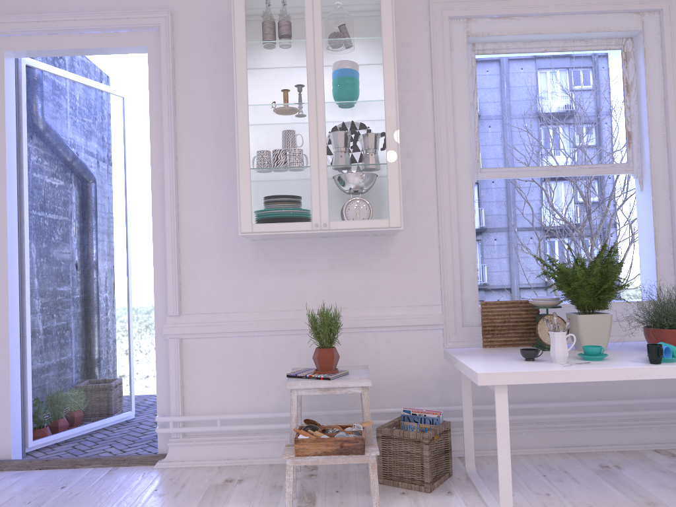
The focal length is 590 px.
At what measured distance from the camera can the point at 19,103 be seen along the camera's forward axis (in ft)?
11.8

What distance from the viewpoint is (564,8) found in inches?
132

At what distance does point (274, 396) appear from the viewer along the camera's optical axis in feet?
10.8

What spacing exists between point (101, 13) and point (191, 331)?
1865 millimetres

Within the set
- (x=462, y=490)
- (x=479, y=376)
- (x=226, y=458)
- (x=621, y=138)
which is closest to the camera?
(x=479, y=376)

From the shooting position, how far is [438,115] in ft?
10.9

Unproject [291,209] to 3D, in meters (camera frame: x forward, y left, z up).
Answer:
(2.92, 0.23, 0.22)

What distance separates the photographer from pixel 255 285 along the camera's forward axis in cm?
330

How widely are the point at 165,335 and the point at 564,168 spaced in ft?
8.23

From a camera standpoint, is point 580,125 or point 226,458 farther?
point 580,125

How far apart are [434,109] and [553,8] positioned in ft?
2.99

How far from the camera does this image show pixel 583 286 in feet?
8.87

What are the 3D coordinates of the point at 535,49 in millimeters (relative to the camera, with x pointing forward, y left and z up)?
(3493, -1180, 1219)

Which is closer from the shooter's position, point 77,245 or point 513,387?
point 513,387

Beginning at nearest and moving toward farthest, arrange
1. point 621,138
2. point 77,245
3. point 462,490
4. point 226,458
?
point 462,490 < point 226,458 < point 621,138 < point 77,245

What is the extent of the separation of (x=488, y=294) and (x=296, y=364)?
12.7 feet

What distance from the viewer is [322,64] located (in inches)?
116

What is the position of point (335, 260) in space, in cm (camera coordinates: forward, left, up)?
(331, 1, -4)

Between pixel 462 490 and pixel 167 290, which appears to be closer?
pixel 462 490

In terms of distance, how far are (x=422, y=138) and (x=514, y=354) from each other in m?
1.32

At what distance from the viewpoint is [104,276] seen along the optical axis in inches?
162

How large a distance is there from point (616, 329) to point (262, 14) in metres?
2.56

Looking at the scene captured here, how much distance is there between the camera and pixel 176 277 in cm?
326
